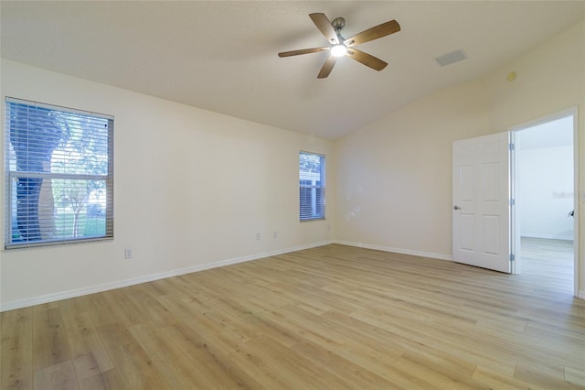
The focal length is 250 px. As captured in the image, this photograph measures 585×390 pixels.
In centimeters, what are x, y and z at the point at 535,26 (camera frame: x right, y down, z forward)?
(285, -198, 296)

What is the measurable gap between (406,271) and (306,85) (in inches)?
127

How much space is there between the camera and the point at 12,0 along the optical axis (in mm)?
2035

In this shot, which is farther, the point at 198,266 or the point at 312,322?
the point at 198,266

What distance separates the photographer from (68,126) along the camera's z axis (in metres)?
2.94

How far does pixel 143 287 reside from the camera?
3232mm

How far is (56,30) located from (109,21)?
20.1 inches

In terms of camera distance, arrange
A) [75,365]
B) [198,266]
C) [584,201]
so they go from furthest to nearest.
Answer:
[198,266], [584,201], [75,365]

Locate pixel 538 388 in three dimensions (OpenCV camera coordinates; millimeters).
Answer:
(1446, 1135, 1479)

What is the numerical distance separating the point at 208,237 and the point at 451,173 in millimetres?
4381

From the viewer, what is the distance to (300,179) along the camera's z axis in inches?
224

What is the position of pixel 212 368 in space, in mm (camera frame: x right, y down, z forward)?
(-531, 1151, 1674)

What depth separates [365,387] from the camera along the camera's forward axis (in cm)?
149

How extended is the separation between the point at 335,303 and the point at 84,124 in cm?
361

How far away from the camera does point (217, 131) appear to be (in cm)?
420

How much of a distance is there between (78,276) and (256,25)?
137 inches

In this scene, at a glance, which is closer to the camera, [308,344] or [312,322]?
[308,344]

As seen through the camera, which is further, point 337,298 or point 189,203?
point 189,203

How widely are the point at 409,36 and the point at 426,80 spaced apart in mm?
1379

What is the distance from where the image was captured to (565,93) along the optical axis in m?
2.99

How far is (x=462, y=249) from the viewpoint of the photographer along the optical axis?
4.28 meters

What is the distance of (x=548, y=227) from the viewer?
6.75 metres

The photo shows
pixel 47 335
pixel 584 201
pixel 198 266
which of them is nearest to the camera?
pixel 47 335
